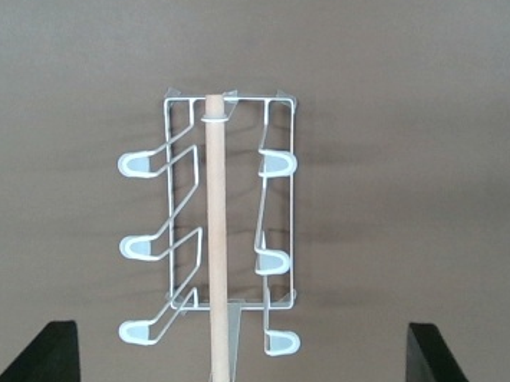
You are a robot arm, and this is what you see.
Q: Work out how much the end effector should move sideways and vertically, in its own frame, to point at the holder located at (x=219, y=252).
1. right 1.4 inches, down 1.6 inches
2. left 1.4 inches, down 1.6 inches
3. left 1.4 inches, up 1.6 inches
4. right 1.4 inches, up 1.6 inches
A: 2
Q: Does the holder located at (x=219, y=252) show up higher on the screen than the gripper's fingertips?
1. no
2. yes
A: 2
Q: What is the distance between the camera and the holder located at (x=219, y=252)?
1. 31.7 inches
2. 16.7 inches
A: 2
